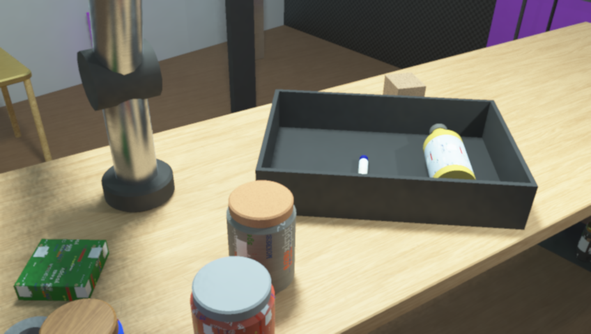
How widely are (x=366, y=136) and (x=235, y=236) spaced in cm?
43.5

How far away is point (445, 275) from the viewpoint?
2.253 ft

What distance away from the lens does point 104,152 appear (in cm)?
91.5

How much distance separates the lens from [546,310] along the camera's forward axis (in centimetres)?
178.2

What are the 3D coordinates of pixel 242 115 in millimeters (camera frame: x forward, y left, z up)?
(1036, 102, 99)

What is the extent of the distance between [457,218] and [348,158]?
0.719 ft

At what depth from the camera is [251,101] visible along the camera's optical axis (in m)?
2.839

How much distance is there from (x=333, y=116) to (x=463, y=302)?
1.107 metres

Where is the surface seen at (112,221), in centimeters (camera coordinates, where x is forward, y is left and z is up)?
(76.4, 25.7, -7.7)

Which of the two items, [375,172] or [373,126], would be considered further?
[373,126]

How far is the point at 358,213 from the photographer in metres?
0.771

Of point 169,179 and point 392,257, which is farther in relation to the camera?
point 169,179

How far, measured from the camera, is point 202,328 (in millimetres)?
524

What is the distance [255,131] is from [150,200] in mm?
275

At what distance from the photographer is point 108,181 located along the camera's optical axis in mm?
784

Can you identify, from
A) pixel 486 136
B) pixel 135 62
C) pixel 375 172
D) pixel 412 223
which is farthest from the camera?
pixel 486 136

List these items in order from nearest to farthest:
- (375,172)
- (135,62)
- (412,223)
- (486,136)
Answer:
(135,62)
(412,223)
(375,172)
(486,136)

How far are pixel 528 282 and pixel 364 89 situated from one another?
3.770ft

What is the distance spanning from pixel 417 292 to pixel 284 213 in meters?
0.203

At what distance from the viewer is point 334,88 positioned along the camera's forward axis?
114.5 centimetres

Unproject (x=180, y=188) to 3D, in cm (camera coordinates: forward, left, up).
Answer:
(83.2, 17.7, -3.4)

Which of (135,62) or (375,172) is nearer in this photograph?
(135,62)

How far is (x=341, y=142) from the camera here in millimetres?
952
